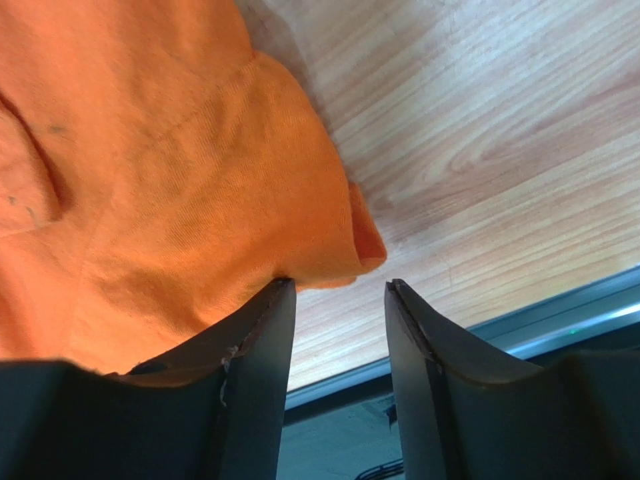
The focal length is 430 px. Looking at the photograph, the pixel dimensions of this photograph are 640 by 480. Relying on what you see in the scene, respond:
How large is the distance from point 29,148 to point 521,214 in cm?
15.7

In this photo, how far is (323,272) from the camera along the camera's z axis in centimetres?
14.1

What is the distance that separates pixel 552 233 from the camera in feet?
0.495

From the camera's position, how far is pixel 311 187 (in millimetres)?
136

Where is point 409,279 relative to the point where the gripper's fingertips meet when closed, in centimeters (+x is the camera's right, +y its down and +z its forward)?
(2.9, -0.1, 2.1)

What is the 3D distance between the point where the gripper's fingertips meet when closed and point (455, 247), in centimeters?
4.8

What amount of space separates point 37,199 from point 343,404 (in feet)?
0.545

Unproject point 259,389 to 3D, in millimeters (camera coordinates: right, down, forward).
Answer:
(-12, 30, 85)

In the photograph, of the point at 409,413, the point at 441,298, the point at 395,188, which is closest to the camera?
the point at 409,413

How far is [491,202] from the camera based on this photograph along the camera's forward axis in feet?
0.478

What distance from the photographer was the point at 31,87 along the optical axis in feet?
0.395

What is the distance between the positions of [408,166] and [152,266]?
0.094 metres

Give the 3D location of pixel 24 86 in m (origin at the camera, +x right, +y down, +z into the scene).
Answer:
(-0.081, -0.042, 0.120)

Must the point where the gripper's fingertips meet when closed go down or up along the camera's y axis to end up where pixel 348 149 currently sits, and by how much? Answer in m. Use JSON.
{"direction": "up", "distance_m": 0.046}

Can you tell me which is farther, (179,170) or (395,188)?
(395,188)

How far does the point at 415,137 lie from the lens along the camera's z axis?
0.441 ft

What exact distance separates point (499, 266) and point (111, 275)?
0.141 metres

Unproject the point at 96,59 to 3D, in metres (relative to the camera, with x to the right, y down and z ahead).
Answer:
(-0.056, -0.046, 0.110)

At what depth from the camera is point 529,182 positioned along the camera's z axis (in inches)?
5.51

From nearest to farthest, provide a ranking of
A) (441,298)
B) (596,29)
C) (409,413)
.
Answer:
1. (409,413)
2. (596,29)
3. (441,298)

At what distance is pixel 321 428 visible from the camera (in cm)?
23.7

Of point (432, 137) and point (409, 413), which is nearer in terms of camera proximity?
point (409, 413)

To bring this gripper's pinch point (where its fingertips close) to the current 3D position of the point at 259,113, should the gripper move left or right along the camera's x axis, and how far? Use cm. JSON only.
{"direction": "left", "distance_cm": 2.3}

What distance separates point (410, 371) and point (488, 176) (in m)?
0.081

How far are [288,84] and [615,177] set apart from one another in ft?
0.359

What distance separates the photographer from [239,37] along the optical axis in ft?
0.355

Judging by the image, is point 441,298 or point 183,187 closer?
point 183,187
